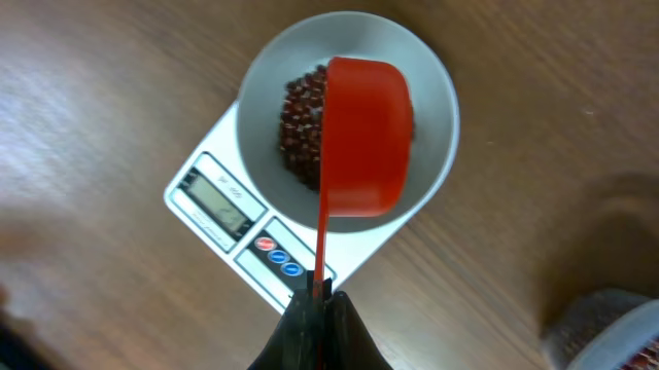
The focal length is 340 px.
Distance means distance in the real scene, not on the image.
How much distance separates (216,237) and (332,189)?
0.198 m

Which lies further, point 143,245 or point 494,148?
point 143,245

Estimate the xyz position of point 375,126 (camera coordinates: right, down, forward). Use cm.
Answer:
(1.4, -1.7, 9.9)

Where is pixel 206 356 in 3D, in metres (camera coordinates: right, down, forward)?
(-0.110, 0.157, 0.304)

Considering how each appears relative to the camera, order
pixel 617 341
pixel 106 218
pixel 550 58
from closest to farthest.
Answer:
pixel 617 341 < pixel 550 58 < pixel 106 218

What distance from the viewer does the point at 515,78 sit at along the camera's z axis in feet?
0.815

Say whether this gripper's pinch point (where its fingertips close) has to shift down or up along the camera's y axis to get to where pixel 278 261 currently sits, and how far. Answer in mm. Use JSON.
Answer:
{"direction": "down", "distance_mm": 26}

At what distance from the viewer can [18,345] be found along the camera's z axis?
32.7 cm

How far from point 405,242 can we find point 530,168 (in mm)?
111

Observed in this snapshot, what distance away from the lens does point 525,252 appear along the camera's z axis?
0.262m

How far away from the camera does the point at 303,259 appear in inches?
10.25

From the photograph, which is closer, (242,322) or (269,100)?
(269,100)

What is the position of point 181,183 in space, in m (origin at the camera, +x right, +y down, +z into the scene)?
(-0.117, -0.001, 0.268)

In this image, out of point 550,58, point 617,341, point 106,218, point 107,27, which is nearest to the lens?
point 617,341

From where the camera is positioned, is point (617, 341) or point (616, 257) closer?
point (617, 341)

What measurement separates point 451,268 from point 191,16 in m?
0.295

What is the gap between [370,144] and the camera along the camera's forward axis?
0.325 ft

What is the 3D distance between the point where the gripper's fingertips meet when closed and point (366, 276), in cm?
19.1

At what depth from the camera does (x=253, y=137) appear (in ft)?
0.654

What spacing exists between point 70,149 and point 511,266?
1.277 ft

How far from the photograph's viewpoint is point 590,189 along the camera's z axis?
0.252m

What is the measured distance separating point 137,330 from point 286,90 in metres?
0.265

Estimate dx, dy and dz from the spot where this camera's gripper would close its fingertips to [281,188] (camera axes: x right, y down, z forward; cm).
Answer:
(-2.7, -3.2, 11.0)

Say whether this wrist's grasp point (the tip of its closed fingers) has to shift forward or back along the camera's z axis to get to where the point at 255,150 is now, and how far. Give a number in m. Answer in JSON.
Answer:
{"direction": "forward", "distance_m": 0.104}

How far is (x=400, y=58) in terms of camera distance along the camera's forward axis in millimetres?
191

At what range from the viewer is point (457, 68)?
25.2 centimetres

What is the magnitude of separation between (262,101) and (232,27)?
0.109m
